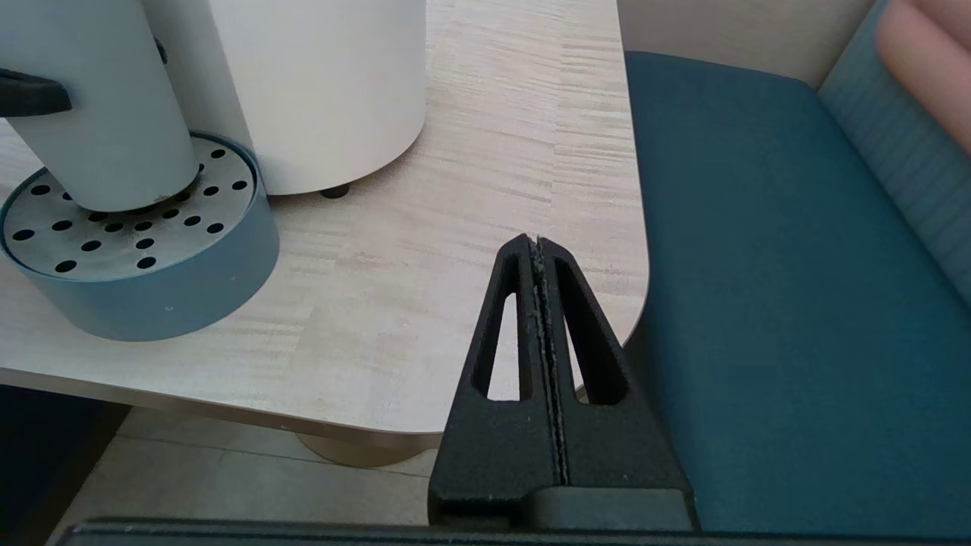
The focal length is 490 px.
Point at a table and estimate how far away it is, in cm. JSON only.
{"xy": [486, 175], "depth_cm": 35.6}
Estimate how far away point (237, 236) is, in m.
0.247
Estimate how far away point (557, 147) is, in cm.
38.5
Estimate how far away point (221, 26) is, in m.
0.231
